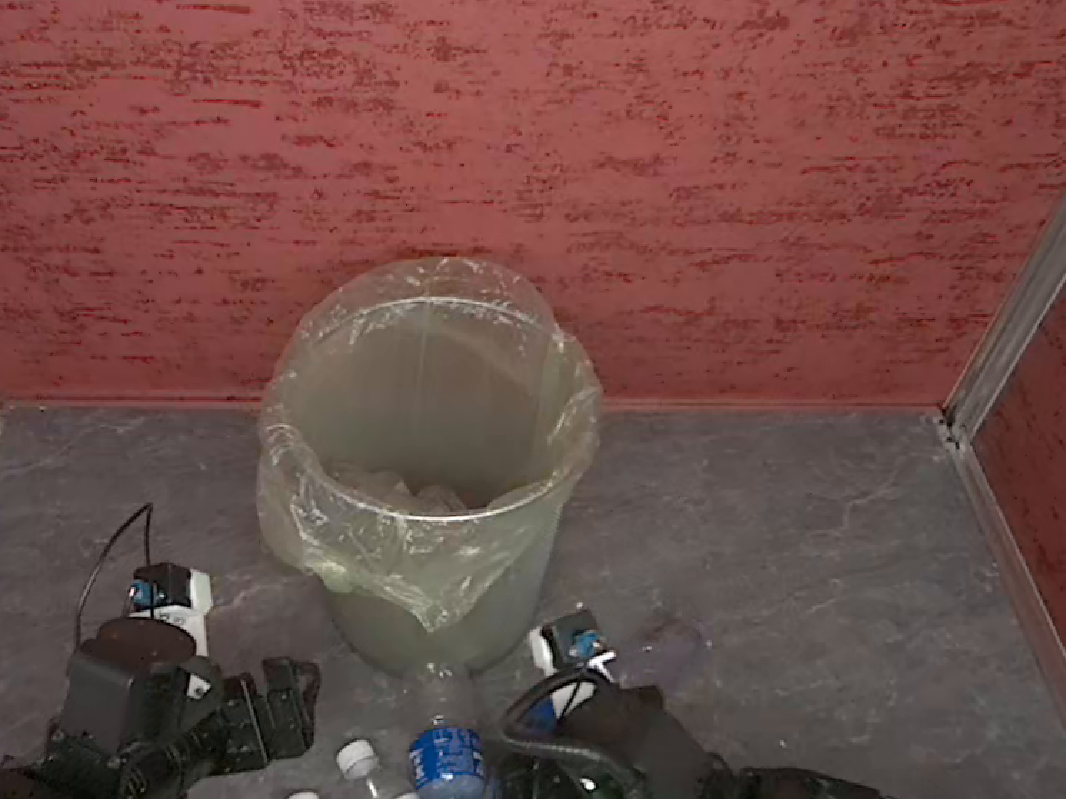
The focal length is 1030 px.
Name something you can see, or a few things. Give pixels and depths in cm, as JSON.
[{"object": "clear plastic bin liner", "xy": [420, 413], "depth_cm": 102.4}]
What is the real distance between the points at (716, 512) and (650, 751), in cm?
65.6
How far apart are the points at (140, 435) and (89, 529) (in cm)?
14.6
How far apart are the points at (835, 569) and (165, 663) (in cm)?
78.0
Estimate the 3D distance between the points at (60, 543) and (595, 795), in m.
0.75
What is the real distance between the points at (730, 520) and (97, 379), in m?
0.76
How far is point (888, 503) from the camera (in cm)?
115.6
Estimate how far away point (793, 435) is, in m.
1.22
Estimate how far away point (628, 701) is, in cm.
57.6
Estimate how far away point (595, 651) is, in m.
0.65
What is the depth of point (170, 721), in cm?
60.0
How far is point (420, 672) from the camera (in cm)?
96.7
